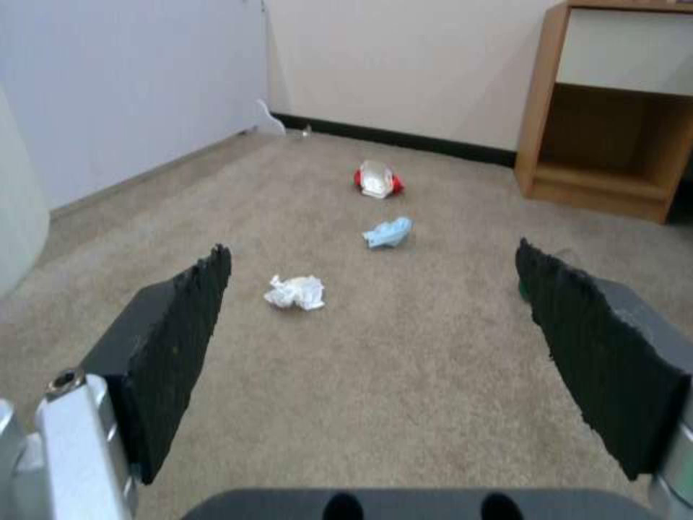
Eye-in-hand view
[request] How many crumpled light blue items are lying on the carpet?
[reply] There is one crumpled light blue item on the carpet.
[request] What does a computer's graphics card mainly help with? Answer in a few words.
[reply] Rendering images and video
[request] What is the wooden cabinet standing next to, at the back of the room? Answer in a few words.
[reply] The wall
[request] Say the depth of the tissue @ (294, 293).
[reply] The estimated depth of the tissue @ (294, 293) from the camera is 0.608 m.
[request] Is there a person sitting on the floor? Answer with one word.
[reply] No
